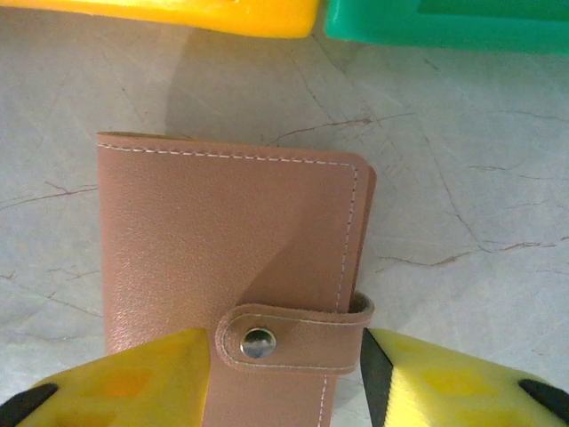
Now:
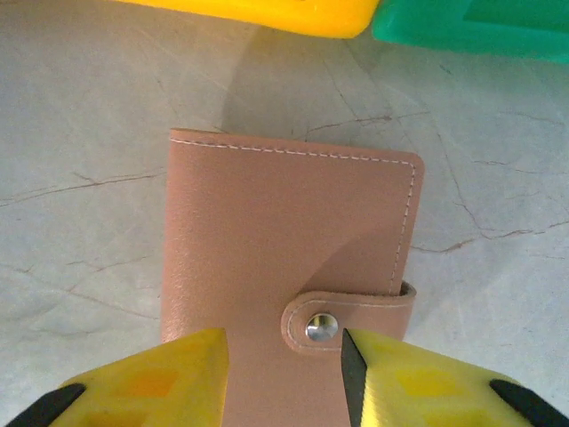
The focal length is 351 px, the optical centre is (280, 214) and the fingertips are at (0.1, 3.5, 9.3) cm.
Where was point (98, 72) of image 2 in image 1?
[63, 81]
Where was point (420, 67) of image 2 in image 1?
[402, 65]
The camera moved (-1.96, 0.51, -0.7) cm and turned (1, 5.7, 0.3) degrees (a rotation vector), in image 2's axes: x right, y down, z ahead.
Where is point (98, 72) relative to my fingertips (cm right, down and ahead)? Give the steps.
In image 1: (63, 81)
Lens distortion: small
With the camera's turn undone = (63, 81) rotated by (-1, -5.7, -0.3) degrees = (12, 80)
Disparity in x = 12 − 98 = -86 px
Pixels from centre = 12 − 280 = -268 px
Depth = (focal length × move right − pixels from centre × move ahead) / disparity = (351 × (-1.96) − (-268) × (-0.7)) / (-86) = (-687.96 − 187.6) / (-86) = -875.56 / (-86) = 10.2 cm
Right of the camera = (x − centre x) × depth / focal length = (98 − 280) × 10.2 / 351 = -5.3 cm
Down from the camera = (y − centre y) × depth / focal length = (72 − 214) × 10.2 / 351 = -4.1 cm
From the fingertips = (right, down, depth) − fingertips = (-5.3, -4.1, 10.2) − (0.1, 3.5, 9.3) = (-5.4, -7.6, 0.9) cm
Between the fingers? no
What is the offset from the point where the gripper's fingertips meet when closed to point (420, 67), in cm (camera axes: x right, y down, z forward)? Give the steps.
In image 1: (402, 65)
Lens distortion: small
With the camera's turn undone = (402, 65) rotated by (-1, -5.7, -0.3) degrees = (363, 76)
Disparity in x = 363 − 420 = -57 px
Pixels from centre = 363 − 280 = 83 px
Depth = (focal length × move right − pixels from centre × move ahead) / disparity = (351 × (-1.96) − 83 × (-0.7)) / (-57) = (-687.96 − (-58.1)) / (-57) = -629.86 / (-57) = 11.1 cm
Right of the camera = (x − centre x) × depth / focal length = (420 − 280) × 11.1 / 351 = 4.4 cm
Down from the camera = (y − centre y) × depth / focal length = (67 − 214) × 11.1 / 351 = -4.6 cm
From the fingertips = (right, down, depth) − fingertips = (4.4, -4.6, 11.1) − (0.1, 3.5, 9.3) = (4.3, -8.1, 1.8) cm
Between the fingers? no
